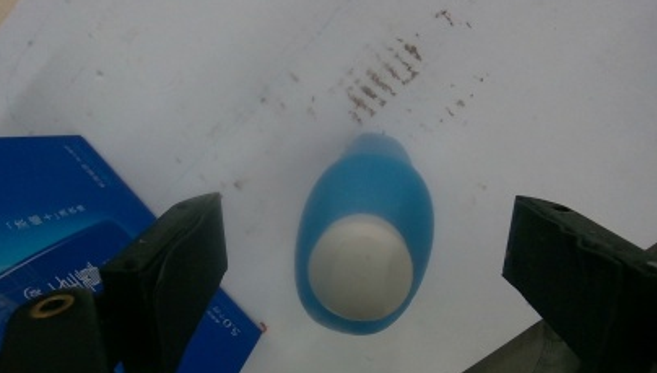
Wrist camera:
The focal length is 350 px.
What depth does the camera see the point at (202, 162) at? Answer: Looks like 309 millimeters.
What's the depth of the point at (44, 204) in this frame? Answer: Looks like 240 millimeters.
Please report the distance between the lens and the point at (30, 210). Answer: Roughly 228 millimeters from the viewpoint.
